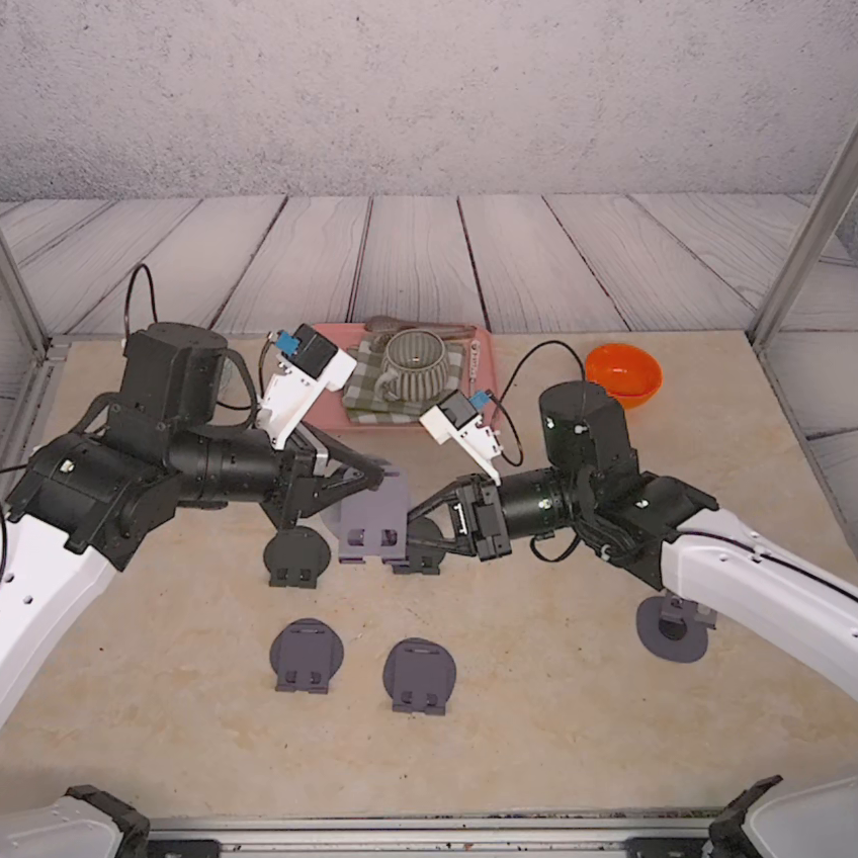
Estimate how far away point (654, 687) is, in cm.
88.8
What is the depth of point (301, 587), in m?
0.941
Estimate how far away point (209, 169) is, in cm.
105.1
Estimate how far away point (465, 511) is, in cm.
66.8
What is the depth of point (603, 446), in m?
0.622
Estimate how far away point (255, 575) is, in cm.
96.6
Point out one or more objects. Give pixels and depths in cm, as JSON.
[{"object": "brown wooden spoon", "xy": [384, 324], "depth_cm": 124.0}, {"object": "striped ceramic cup", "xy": [417, 373], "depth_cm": 108.1}]
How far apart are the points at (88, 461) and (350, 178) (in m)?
0.692
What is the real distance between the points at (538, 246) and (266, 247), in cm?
40.9
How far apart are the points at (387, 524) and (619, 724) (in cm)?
42.6
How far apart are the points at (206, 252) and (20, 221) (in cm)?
26.7
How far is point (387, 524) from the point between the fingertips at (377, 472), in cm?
4.6
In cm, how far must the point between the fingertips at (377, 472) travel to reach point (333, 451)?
6.0
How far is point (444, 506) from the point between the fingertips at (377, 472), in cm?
7.9
